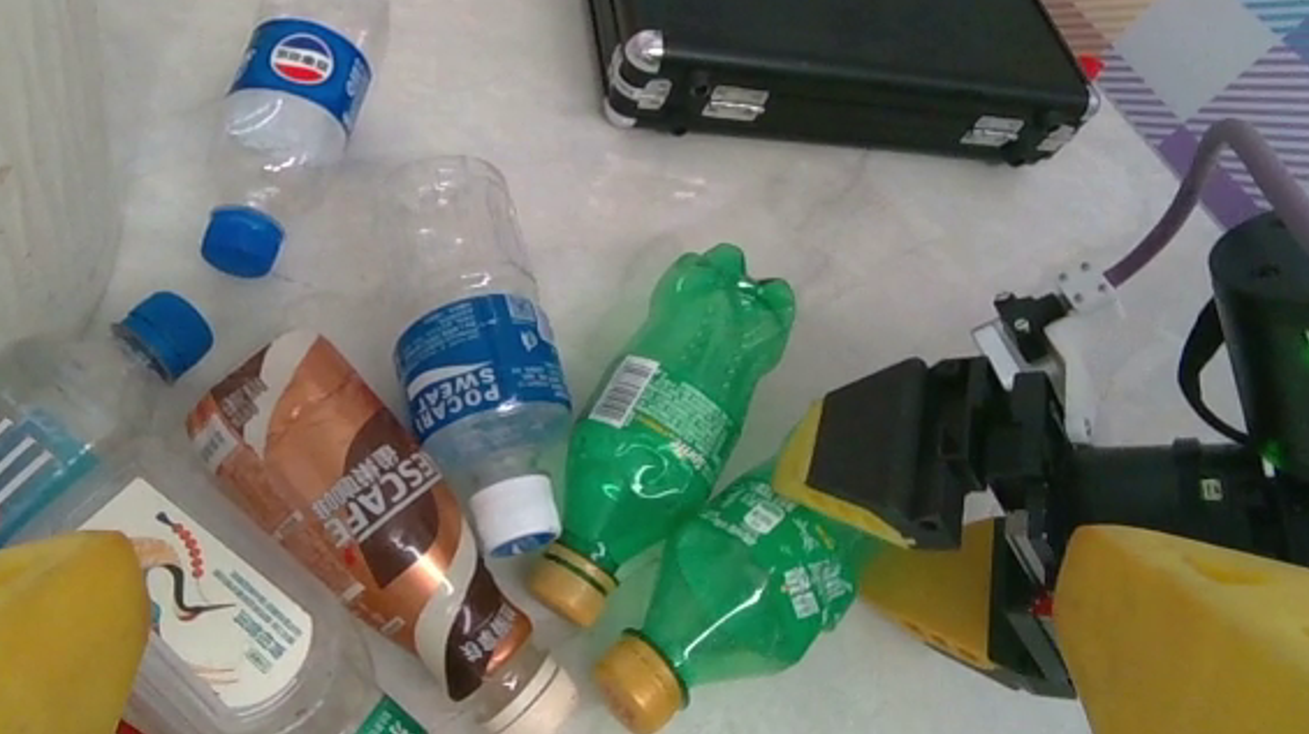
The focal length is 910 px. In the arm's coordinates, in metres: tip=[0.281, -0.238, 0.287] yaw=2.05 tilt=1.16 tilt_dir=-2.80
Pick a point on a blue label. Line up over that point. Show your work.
Blue label: pixel (478, 355)
Going straight down, the gripper lands: below the picture
Error right in the picture ≈ 0.016 m
Error up in the picture ≈ 0.148 m
Picture right, in the arm's axes = (cos(yaw), sin(yaw)) = (cos(2.05), sin(2.05)) = (-0.461, 0.887)
Picture up, in the arm's axes = (-sin(yaw), cos(yaw)) = (-0.887, -0.461)
Move = error right × picture right + error up × picture up = 0.016 × (-0.461, 0.887) + 0.148 × (-0.887, -0.461) = (-0.139, -0.054) m
Goal = tip + move = (0.281, -0.238) + (-0.139, -0.054) = (0.142, -0.292) m
Distance to move = √((-0.139)² + (-0.054)²) = 0.149 m
Already lined up (within 0.02 m)? 0.149 ≥ 0.02, so no
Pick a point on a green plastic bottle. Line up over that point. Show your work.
Green plastic bottle: pixel (654, 441)
Going straight down, the gripper lands: below the picture
Error right in the picture ≈ 0.085 m
Error up in the picture ≈ 0.125 m
Picture right, in the arm's axes = (cos(yaw), sin(yaw)) = (cos(2.05), sin(2.05)) = (-0.461, 0.887)
Picture up, in the arm's axes = (-sin(yaw), cos(yaw)) = (-0.887, -0.461)
Move = error right × picture right + error up × picture up = 0.085 × (-0.461, 0.887) + 0.125 × (-0.887, -0.461) = (-0.150, 0.018) m
Goal = tip + move = (0.281, -0.238) + (-0.150, 0.018) = (0.131, -0.220) m
Distance to move = √((-0.150)² + 0.018²) = 0.151 m
Already lined up (within 0.02 m)? 0.151 ≥ 0.02, so no
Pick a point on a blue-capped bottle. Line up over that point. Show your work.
Blue-capped bottle: pixel (293, 100)
Going straight down, the gripper lands: below the picture
Error right in the picture ≈ -0.073 m
Error up in the picture ≈ 0.262 m
Picture right, in the arm's axes = (cos(yaw), sin(yaw)) = (cos(2.05), sin(2.05)) = (-0.461, 0.887)
Picture up, in the arm's axes = (-sin(yaw), cos(yaw)) = (-0.887, -0.461)
Move = error right × picture right + error up × picture up = -0.073 × (-0.461, 0.887) + 0.262 × (-0.887, -0.461) = (-0.199, -0.186) m
Goal = tip + move = (0.281, -0.238) + (-0.199, -0.186) = (0.082, -0.424) m
Distance to move = √((-0.199)² + (-0.186)²) = 0.272 m
Already lined up (within 0.02 m)? 0.272 ≥ 0.02, so no
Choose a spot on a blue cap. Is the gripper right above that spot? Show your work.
Blue cap: pixel (242, 239)
Going straight down, the gripper lands: below the picture
Error right in the picture ≈ -0.081 m
Error up in the picture ≈ 0.204 m
Picture right, in the arm's axes = (cos(yaw), sin(yaw)) = (cos(2.05), sin(2.05)) = (-0.461, 0.887)
Picture up, in the arm's axes = (-sin(yaw), cos(yaw)) = (-0.887, -0.461)
Move = error right × picture right + error up × picture up = -0.081 × (-0.461, 0.887) + 0.204 × (-0.887, -0.461) = (-0.144, -0.166) m
Goal = tip + move = (0.281, -0.238) + (-0.144, -0.166) = (0.137, -0.404) m
Distance to move = √((-0.144)² + (-0.166)²) = 0.220 m
Lined up (within 0.02 m)? 0.220 ≥ 0.02, so no
